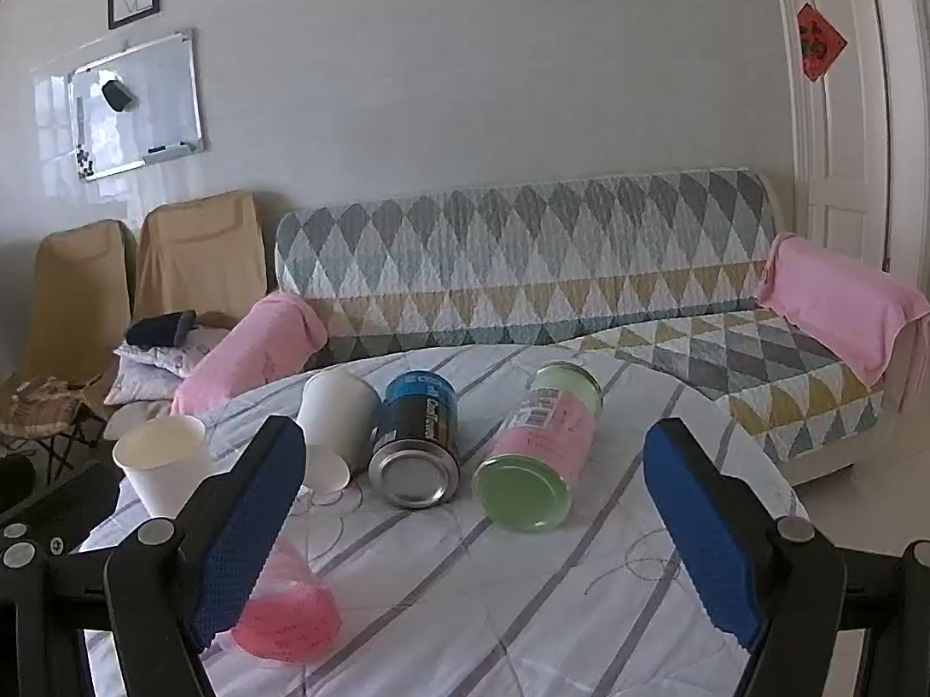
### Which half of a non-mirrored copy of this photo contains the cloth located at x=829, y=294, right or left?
Right.

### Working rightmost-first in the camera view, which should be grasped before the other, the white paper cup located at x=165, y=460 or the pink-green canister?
The pink-green canister.

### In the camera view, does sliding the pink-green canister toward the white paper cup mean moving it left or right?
Left.

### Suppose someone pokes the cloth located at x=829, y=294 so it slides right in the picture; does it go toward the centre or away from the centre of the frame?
Away from the centre.

